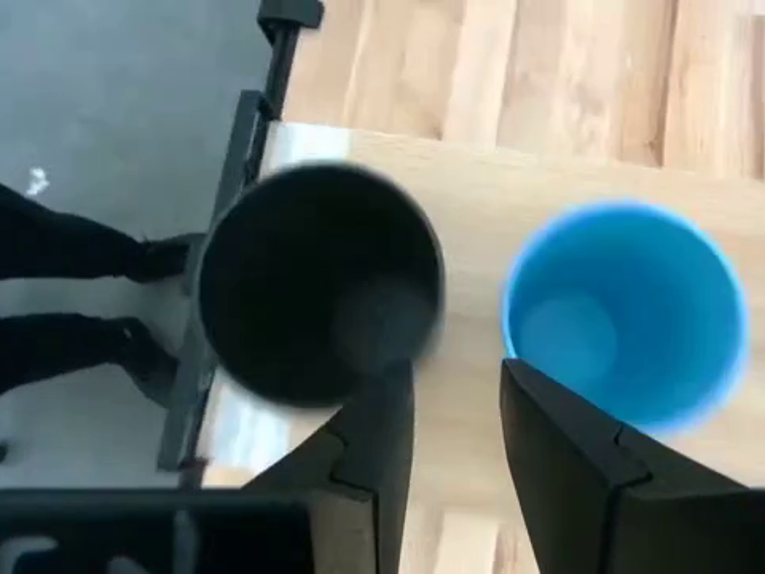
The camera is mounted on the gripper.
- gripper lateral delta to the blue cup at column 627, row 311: right 0.090 m
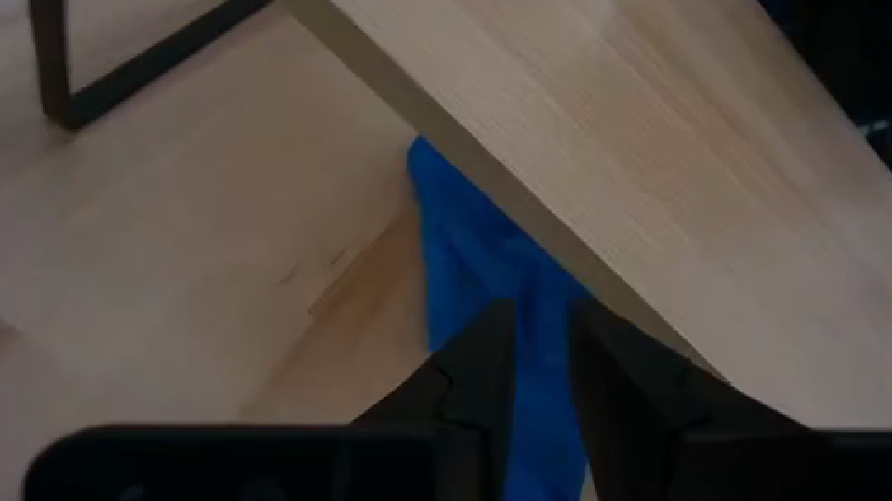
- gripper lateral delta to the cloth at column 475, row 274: left 0.019 m
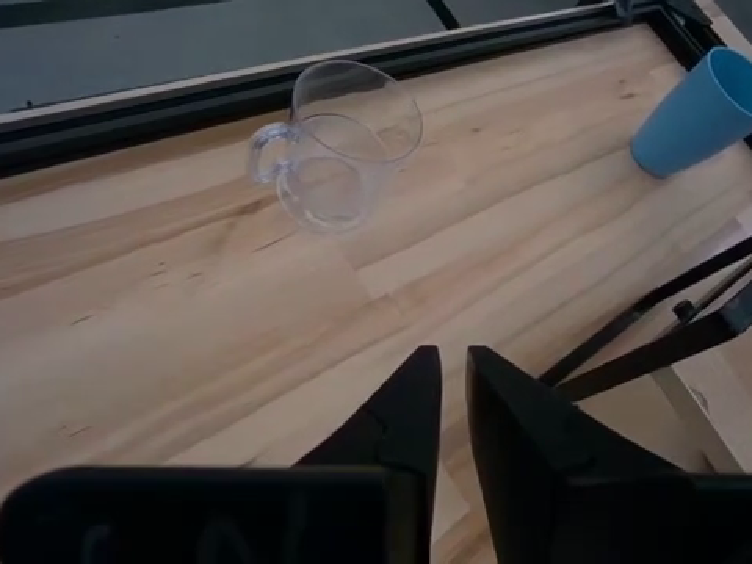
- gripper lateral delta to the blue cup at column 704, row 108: right 0.233 m
